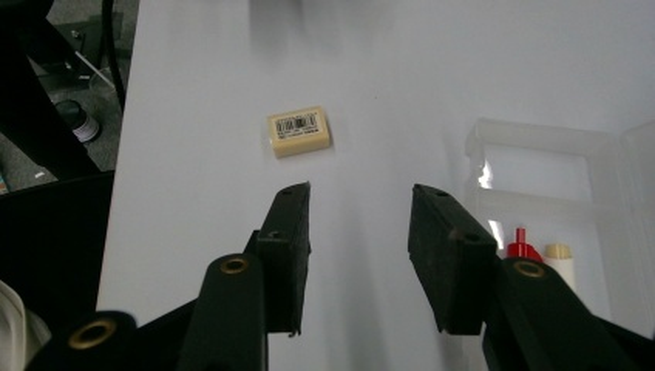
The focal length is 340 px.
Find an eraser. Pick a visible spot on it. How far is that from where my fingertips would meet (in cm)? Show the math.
Where the fingertips would meet: pixel (353, 204), depth ≈ 11.2 cm
Eraser: pixel (300, 132), depth ≈ 18.8 cm
Forward = object depth - fingertip depth = 18.8 - 11.2 = 7.6 cm
Right of the fingertips ≈ -2.4 cm
Down from the fingertips ≈ -3.6 cm
Total distance = √(forward² + right² + down²) = √(7.6² + (-2.4)² + (-3.6)²) = 8.7 cm
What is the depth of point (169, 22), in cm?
24.7
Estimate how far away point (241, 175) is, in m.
0.194
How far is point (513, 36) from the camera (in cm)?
23.0
